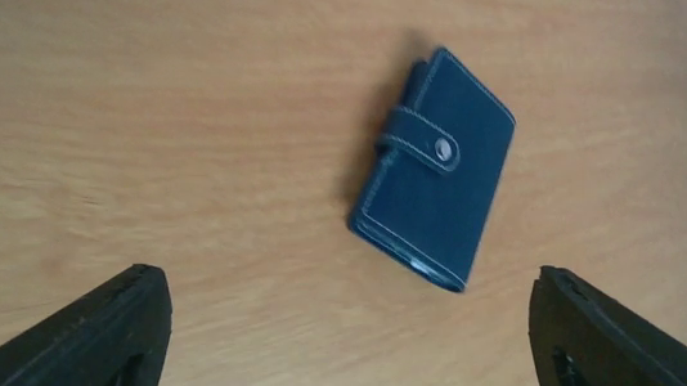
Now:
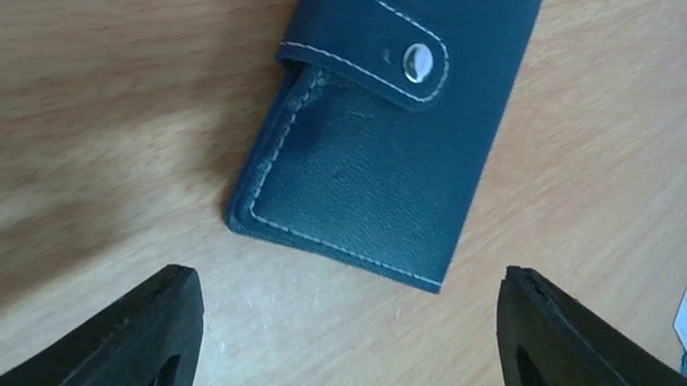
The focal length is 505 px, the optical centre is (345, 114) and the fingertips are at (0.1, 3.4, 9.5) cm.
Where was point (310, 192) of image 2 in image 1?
[394, 211]
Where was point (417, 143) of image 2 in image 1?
[446, 194]
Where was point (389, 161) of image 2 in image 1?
[432, 202]
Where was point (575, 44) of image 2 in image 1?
[550, 163]
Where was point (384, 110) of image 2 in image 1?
[428, 173]
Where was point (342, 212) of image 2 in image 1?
[410, 225]
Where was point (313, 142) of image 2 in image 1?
[394, 185]
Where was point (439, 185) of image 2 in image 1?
[460, 221]
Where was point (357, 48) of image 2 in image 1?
[413, 139]
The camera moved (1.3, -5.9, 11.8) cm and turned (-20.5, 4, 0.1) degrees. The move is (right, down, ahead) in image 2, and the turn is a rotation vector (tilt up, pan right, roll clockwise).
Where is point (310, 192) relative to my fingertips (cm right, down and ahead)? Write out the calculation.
In image 1: (394, 211)
Lens distortion: small
Without the rotation = (394, 211) rotated by (20.5, -4, -0.1) degrees = (358, 28)
Shift in y = 28 − 192 = -164 px
Pixels from centre = 28 − 114 = -86 px
Depth = (focal length × move down − pixels from centre × move ahead) ÷ shift = (505 × (-5.9) − (-86) × 11.8) ÷ (-164) = (-2979.5 − (-1014.8)) ÷ (-164) = -1964.7 ÷ (-164) = 12.0 cm
Right of the camera = (x − centre x) × depth ÷ focal length = (310 − 345) × 12.0 ÷ 505 = -0.8 cm
Down from the camera = (y − centre y) × depth ÷ focal length = (192 − 114) × 12.0 ÷ 505 = 1.9 cm
From the fingertips = (right, down, depth) − fingertips = (-0.8, 1.9, 12.0) − (0.1, 3.4, 9.5) = (-0.9, -1.5, 2.5) cm
Between the fingers? no
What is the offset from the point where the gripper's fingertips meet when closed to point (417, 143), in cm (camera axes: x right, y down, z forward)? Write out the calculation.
In image 1: (446, 194)
Lens distortion: small
Without the rotation = (446, 194) rotated by (20.5, -4, -0.1) degrees = (410, 11)
Shift in y = 11 − 143 = -132 px
Pixels from centre = 11 − 114 = -103 px
Depth = (focal length × move down − pixels from centre × move ahead) ÷ shift = (505 × (-5.9) − (-103) × 11.8) ÷ (-132) = (-2979.5 − (-1215.4)) ÷ (-132) = -1764.1 ÷ (-132) = 13.4 cm
Right of the camera = (x − centre x) × depth ÷ focal length = (417 − 345) × 13.4 ÷ 505 = 1.9 cm
Down from the camera = (y − centre y) × depth ÷ focal length = (143 − 114) × 13.4 ÷ 505 = 0.8 cm
From the fingertips = (right, down, depth) − fingertips = (1.9, 0.8, 13.4) − (0.1, 3.4, 9.5) = (1.8, -2.6, 3.9) cm
Between the fingers? no
